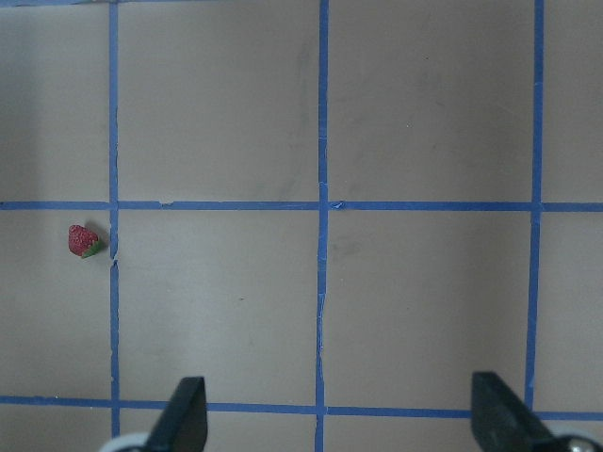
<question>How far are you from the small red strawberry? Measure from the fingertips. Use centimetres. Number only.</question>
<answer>41.7</answer>
